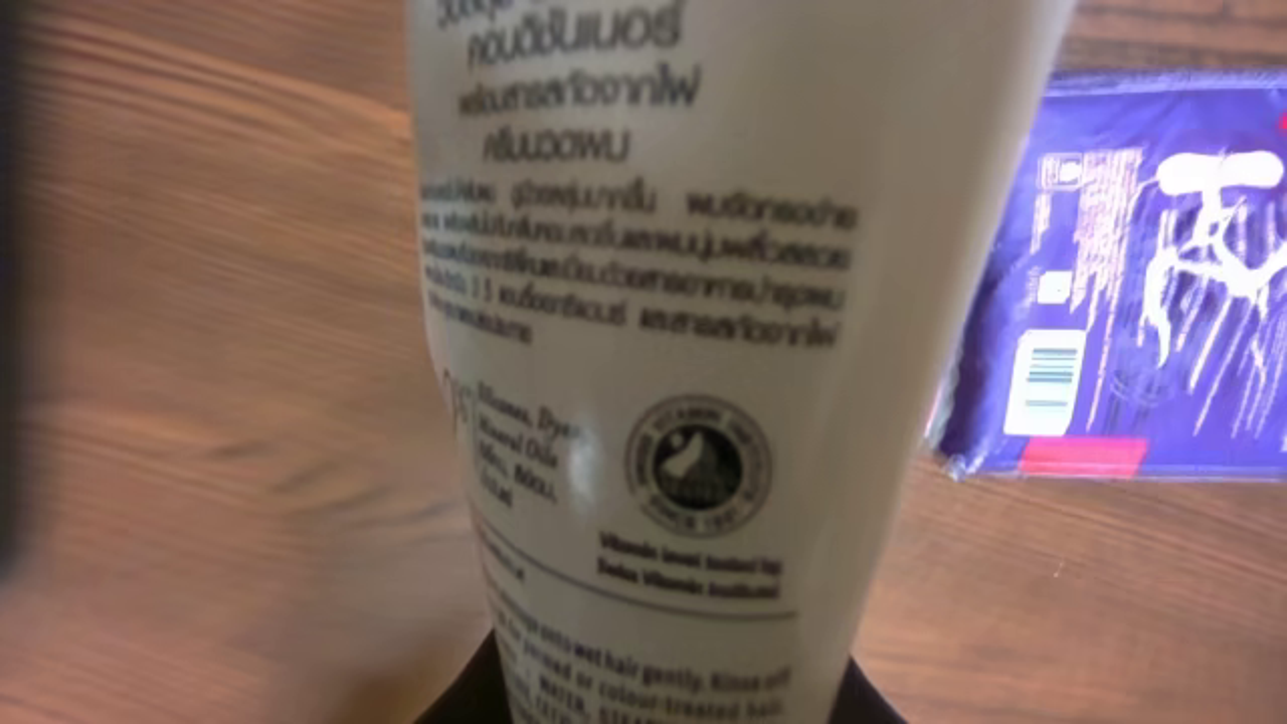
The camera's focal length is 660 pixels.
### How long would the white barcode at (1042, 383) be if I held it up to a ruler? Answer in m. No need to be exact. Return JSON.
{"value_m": 0.03}

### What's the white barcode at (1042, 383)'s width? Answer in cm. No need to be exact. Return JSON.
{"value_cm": 2}

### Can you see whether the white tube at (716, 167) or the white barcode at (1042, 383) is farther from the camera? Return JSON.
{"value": "white barcode"}

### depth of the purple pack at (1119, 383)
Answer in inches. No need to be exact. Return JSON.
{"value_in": 8}

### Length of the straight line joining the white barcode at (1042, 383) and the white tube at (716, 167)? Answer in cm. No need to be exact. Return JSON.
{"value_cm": 20}

